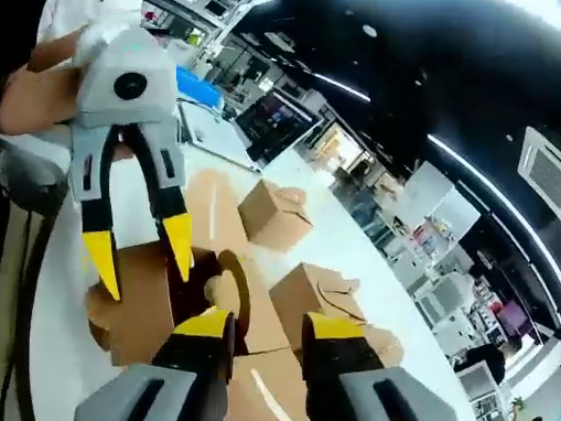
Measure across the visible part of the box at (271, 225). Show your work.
Actual size: about 10.9 cm
Edges: (265, 246), (284, 189)
Size in pixels = sqrt((284 - 265)^2 + (246 - 189)^2) = 60 px
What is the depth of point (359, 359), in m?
0.065
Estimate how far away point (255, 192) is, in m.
0.436
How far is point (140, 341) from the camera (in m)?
0.107
